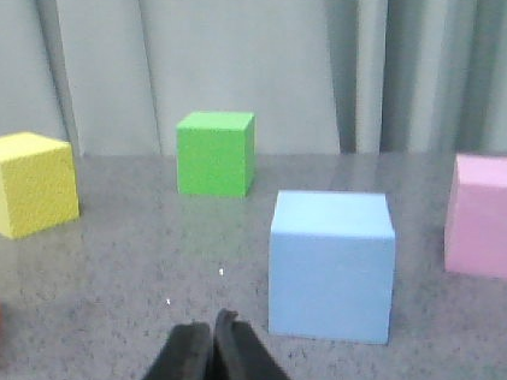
Would you mind estimating how wide the blue block is (inches)?
2.4 inches
How much distance lies between the blue block at (331, 251) and the yellow cube at (21, 173), point to point (inches)?
9.8 inches
What depth does the camera see the blue block at (inches)?
11.6 inches
